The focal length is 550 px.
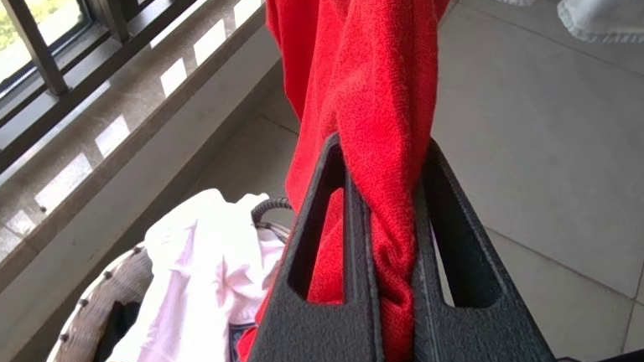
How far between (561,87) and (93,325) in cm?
114.8

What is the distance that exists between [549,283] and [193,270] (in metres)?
0.706

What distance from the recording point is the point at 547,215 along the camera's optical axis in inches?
43.76

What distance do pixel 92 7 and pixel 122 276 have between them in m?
0.434

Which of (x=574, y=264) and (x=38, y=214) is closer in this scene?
(x=38, y=214)

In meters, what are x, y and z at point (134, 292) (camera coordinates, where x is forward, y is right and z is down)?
(0.683, -0.232, 0.138)

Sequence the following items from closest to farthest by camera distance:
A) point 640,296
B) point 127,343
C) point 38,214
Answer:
1. point 127,343
2. point 38,214
3. point 640,296

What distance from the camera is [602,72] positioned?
1.343 m

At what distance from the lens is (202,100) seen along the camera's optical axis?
0.966 meters

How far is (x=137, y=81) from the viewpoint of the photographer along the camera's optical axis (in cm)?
89.8

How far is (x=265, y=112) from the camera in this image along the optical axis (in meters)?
1.150

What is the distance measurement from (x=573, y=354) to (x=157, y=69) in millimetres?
874

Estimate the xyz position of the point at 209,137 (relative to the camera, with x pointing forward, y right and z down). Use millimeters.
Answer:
(1014, -209, -82)

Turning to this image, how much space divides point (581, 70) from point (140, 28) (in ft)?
3.457

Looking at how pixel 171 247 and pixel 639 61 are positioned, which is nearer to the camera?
pixel 171 247

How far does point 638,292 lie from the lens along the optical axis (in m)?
1.028

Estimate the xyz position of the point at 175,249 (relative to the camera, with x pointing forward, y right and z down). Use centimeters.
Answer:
(64.5, -17.1, 8.0)

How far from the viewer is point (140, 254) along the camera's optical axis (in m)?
0.655

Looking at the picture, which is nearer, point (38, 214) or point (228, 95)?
point (38, 214)

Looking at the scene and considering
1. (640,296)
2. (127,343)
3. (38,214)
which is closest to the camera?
(127,343)

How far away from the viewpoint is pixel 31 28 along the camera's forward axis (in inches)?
26.95

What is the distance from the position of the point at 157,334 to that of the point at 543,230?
2.612 feet

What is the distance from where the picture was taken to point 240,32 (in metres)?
0.995
